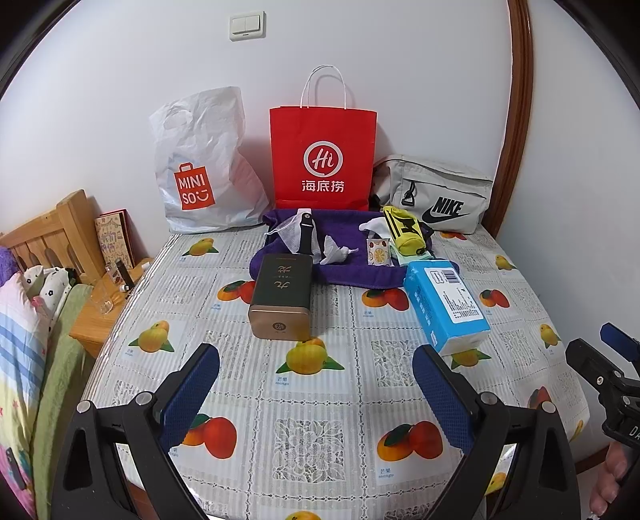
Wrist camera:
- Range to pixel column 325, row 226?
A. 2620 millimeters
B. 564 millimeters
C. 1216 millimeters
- B
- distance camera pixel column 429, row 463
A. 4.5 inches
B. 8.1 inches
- B
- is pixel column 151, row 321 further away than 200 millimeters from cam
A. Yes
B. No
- A
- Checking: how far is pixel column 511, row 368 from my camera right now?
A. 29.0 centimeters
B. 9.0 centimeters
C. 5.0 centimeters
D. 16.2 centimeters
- A
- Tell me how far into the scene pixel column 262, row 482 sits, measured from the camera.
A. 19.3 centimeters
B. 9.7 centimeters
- A
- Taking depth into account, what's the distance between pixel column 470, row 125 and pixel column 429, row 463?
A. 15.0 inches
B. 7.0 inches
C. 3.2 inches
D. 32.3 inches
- D
